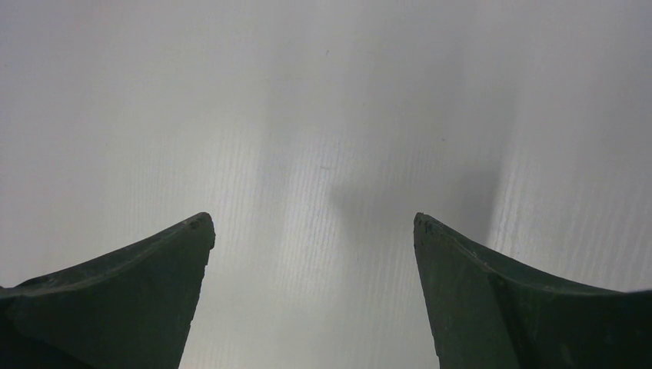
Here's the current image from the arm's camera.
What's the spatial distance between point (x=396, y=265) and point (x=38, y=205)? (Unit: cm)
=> That's roughly 34.3 centimeters.
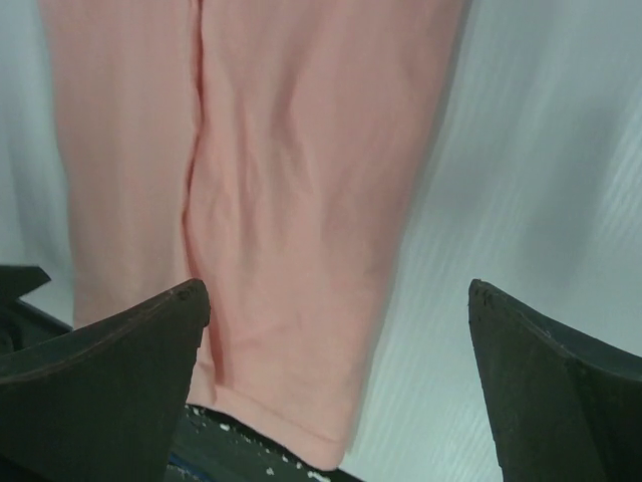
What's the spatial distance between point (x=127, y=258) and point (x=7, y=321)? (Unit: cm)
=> That's roughly 17.5 centimeters.
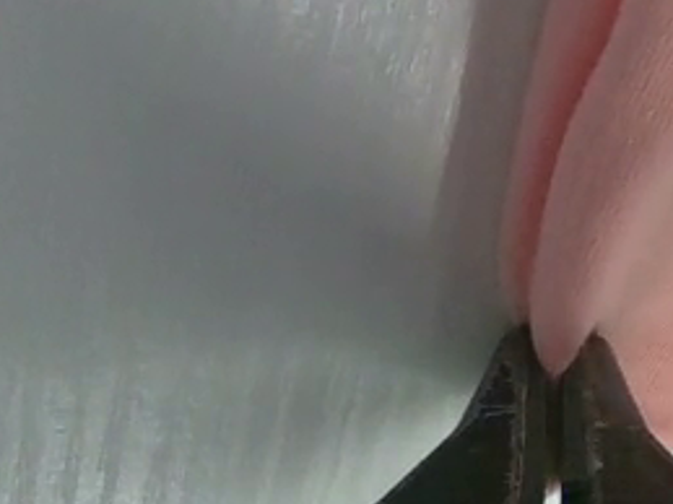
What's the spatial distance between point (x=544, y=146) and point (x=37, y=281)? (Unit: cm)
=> That's roughly 5.7 centimeters.
